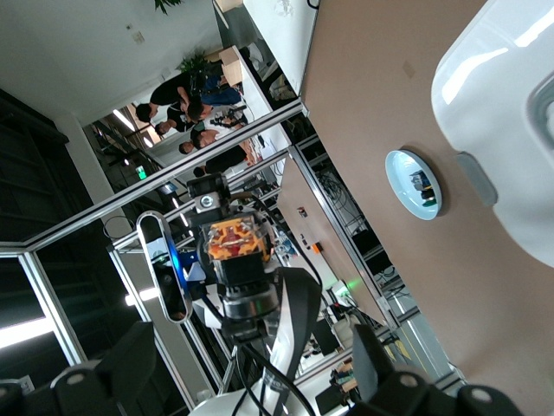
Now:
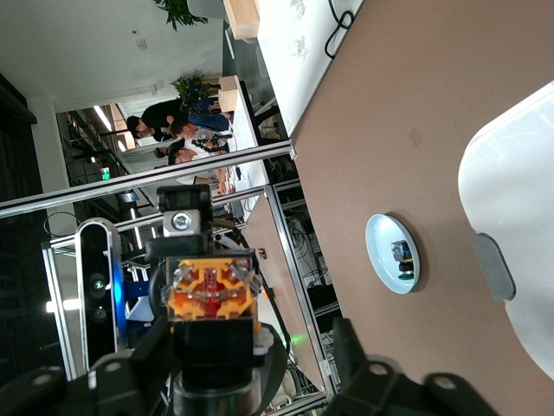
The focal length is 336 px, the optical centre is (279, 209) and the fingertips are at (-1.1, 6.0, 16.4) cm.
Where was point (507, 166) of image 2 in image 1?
[464, 89]
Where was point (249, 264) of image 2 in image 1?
[252, 220]
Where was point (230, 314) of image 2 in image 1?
[246, 251]
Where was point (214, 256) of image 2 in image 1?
[229, 218]
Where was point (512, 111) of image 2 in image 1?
[458, 39]
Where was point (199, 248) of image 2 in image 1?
[220, 216]
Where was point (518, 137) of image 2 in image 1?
[467, 62]
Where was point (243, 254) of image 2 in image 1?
[247, 214]
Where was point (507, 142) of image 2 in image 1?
[459, 68]
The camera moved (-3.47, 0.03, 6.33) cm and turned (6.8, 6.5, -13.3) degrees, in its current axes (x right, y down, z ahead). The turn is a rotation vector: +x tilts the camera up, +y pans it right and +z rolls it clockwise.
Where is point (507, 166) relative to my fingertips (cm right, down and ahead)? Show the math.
Same point in image 1: (464, 89)
Lens distortion: small
Without the rotation = (464, 89) rotated by (-6.8, -6.5, 13.3) degrees = (429, 175)
Disparity in x = 429 - 507 = -78 px
Pixels from centre = 429 - 279 = 150 px
Depth = (focal length * move right - pixels from centre * move ahead) / disparity = (336 * (-3.47) - 150 * 6.33) / (-78) = (-1165.92 - 949.5) / (-78) = -2115.42 / (-78) = 27.1 cm
Right of the camera ≈ 18.6 cm
Down from the camera ≈ -3.5 cm
Offset = (right, down, depth) - fingertips = (18.6, -3.5, 27.1) - (-1.1, 6.0, 16.4) = (19.7, -9.5, 10.7) cm
Is that point where the fingertips would close? no
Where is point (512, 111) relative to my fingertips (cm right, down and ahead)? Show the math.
Same point in image 1: (458, 39)
Lens distortion: small
Without the rotation = (458, 39) rotated by (-6.8, -6.5, 13.3) degrees = (432, 130)
Disparity in x = 432 - 512 = -80 px
Pixels from centre = 432 - 279 = 153 px
Depth = (focal length * move right - pixels from centre * move ahead) / disparity = (336 * (-3.47) - 153 * 6.33) / (-80) = (-1165.92 - 968.49) / (-80) = -2134.41 / (-80) = 26.7 cm
Right of the camera ≈ 18.7 cm
Down from the camera ≈ -7.9 cm
Offset = (right, down, depth) - fingertips = (18.7, -7.9, 26.7) - (-1.1, 6.0, 16.4) = (19.8, -13.9, 10.3) cm
Is that point where the fingertips would close? no
